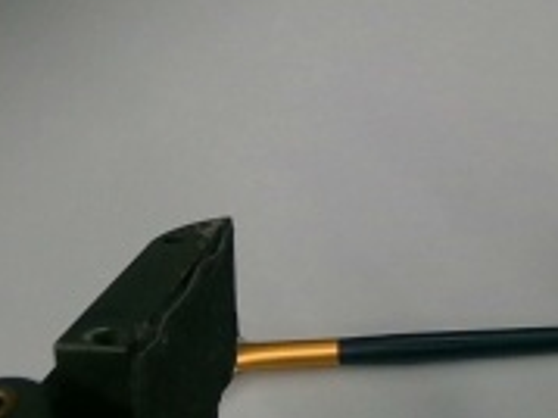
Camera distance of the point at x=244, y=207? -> approx. 0.236 metres
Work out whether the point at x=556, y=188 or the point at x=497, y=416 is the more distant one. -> the point at x=556, y=188
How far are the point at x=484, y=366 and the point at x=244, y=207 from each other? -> approx. 0.099 metres
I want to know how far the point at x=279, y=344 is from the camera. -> approx. 0.196 metres
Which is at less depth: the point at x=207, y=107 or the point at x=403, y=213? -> the point at x=403, y=213
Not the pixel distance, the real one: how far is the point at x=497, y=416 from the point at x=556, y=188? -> approx. 0.077 metres
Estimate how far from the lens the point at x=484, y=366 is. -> approx. 0.178 metres
